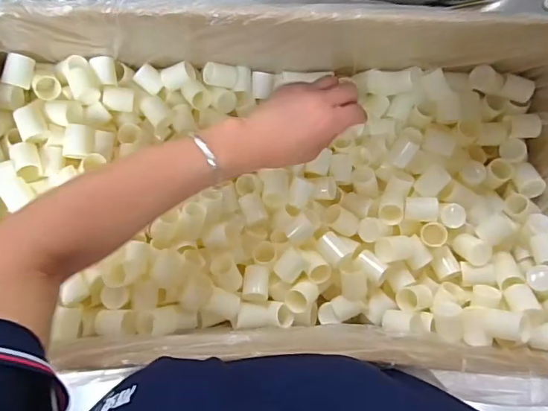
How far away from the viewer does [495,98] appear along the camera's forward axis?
21.63 inches

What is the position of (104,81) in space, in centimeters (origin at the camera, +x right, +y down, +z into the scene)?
(-19.1, -14.0, 50.0)

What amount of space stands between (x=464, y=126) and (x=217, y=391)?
1.368 ft

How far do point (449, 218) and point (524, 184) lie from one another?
0.097 meters

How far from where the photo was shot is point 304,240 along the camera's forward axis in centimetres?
52.2

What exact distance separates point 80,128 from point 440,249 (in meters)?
0.419

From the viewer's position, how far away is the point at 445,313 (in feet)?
1.648

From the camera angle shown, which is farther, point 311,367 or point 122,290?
point 122,290

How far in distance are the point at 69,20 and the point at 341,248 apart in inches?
13.85

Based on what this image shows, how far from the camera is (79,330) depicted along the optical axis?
467 mm

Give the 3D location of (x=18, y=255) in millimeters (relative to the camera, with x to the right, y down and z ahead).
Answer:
(-177, 34, 315)

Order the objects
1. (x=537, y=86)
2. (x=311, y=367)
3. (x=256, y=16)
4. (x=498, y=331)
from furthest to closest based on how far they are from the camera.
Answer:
(x=537, y=86) > (x=498, y=331) > (x=256, y=16) > (x=311, y=367)

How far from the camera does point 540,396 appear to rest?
16.19 inches

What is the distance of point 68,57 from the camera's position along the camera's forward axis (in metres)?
0.489

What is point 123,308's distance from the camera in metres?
0.481

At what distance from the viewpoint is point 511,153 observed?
1.804 ft

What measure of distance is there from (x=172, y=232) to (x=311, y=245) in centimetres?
15.5

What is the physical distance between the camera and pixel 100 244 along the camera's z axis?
0.366 meters

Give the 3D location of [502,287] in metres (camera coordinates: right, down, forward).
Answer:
(0.236, 0.082, 0.502)

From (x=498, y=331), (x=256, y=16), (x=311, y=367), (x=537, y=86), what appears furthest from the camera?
(x=537, y=86)

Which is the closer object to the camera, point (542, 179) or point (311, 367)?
point (311, 367)

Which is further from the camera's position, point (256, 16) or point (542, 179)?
point (542, 179)

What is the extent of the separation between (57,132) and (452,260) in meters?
0.455
